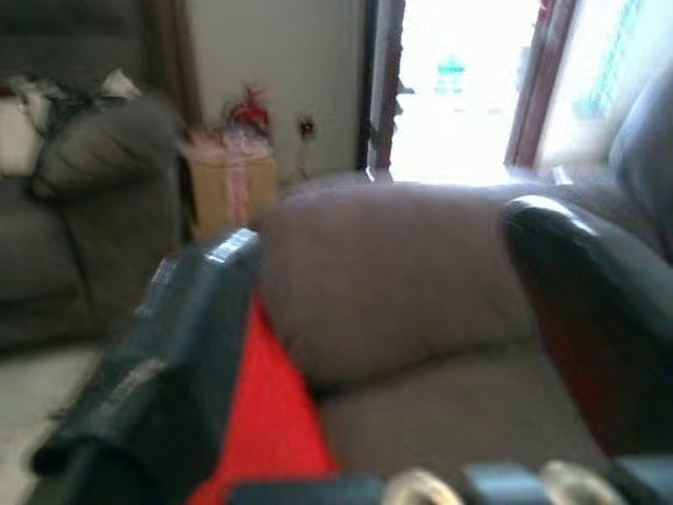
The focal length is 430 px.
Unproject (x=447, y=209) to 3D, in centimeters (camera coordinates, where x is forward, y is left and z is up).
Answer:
(51.8, -13.9, 4.8)

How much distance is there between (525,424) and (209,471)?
39.3 cm

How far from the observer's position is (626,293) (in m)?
0.064

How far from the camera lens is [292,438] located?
1.134 feet

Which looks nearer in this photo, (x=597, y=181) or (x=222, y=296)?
(x=222, y=296)

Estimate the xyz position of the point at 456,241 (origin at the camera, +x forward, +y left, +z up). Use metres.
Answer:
(0.487, -0.142, 0.009)

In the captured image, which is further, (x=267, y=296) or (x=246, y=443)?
(x=267, y=296)

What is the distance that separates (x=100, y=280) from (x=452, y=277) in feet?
2.669

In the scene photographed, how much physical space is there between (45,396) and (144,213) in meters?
0.468

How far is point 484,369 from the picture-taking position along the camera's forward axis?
45.7 cm

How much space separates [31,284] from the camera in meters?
0.882

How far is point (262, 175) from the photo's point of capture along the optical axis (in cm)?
115.7

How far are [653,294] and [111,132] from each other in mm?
958

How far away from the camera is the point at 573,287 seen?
7.6cm

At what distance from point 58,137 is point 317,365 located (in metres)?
0.779

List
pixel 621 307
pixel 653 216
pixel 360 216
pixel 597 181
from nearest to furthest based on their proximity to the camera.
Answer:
pixel 621 307 < pixel 360 216 < pixel 653 216 < pixel 597 181

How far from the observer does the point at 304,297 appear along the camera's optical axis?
0.431 meters

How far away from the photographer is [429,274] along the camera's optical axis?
457 mm

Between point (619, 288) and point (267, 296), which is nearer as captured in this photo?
point (619, 288)

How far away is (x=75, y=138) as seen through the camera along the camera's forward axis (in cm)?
83.9

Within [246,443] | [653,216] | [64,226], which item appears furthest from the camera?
[64,226]

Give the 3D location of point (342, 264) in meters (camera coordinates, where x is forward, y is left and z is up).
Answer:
(0.444, -0.008, -0.016)

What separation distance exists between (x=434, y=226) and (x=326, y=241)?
0.433ft
